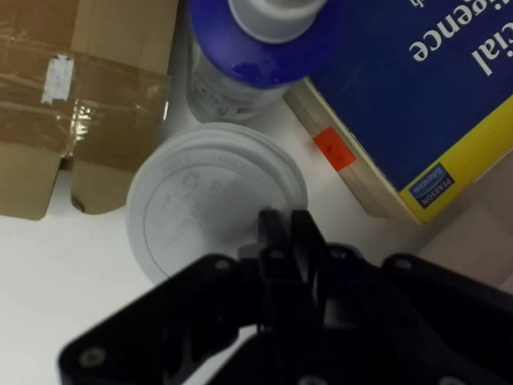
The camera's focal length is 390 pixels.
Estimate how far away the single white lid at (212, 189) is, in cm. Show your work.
Physical span ≈ 8.2 cm
Edge pixels: (129, 242), (279, 148)
Span in the image = √((279 - 129)² + (242 - 148)²) = 177 px
Distance from the camera = focal length · physical span / span in the image = 390 · 8.2 / 177 = 18.1 cm
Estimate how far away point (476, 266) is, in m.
0.281
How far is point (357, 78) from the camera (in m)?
0.230
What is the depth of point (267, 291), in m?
0.100
